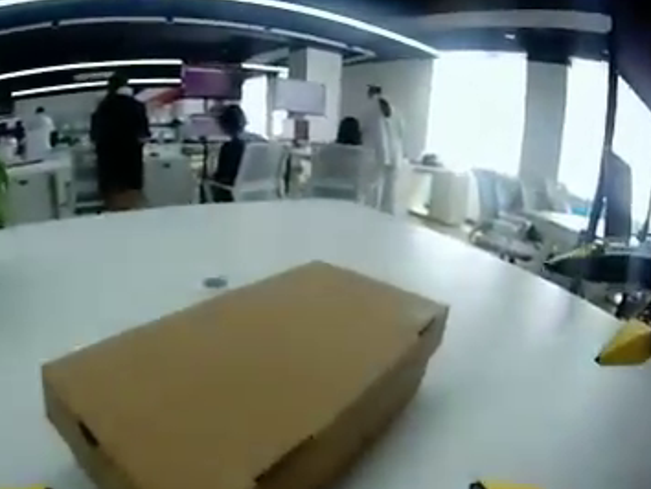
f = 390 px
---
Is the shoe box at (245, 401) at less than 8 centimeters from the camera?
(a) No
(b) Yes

(a)

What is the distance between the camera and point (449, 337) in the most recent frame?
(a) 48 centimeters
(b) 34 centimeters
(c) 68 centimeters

(a)

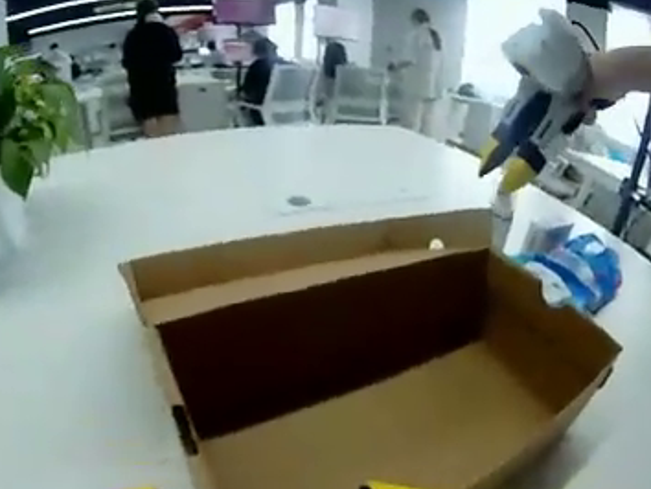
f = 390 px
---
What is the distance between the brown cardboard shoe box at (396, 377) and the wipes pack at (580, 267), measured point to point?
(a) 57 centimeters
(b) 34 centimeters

(b)

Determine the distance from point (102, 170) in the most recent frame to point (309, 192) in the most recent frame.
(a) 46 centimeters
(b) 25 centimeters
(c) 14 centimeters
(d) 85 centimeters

(a)

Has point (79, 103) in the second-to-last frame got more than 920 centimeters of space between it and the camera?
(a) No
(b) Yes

(a)

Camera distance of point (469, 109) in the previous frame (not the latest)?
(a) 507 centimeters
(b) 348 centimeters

(a)

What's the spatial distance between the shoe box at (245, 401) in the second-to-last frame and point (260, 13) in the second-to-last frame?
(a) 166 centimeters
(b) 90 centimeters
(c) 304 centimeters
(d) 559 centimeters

(d)

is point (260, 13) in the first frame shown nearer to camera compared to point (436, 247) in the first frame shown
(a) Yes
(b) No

(b)

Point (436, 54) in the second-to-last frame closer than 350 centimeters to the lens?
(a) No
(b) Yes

(a)

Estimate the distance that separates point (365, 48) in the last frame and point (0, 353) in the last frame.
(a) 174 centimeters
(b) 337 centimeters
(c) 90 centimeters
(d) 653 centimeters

(d)

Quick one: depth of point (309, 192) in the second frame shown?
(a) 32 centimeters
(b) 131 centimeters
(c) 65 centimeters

(c)

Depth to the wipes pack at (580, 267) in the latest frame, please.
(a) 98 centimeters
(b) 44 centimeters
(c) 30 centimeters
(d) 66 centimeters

(b)

